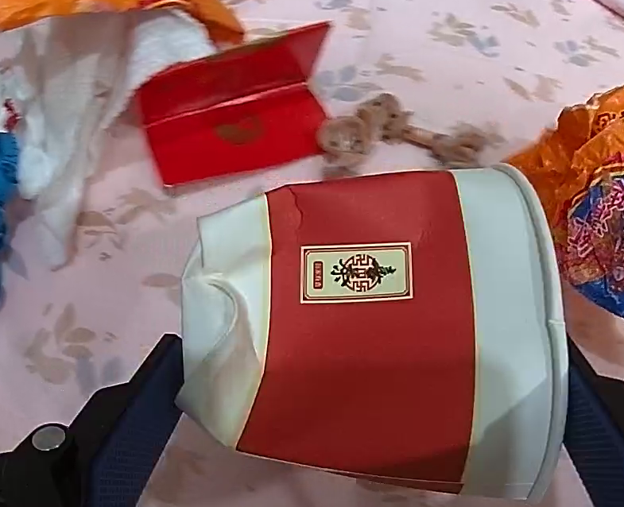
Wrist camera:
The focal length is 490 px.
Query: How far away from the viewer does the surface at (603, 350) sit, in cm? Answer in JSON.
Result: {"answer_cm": 18.4}
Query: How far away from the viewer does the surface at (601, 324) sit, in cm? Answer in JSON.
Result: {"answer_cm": 19.0}
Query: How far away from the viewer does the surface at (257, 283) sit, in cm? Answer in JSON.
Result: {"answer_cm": 11.8}
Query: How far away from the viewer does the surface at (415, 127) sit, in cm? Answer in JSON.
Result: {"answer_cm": 23.1}
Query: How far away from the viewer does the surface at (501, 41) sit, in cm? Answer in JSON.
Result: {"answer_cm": 27.0}
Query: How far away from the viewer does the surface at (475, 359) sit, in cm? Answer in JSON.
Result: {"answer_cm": 10.0}
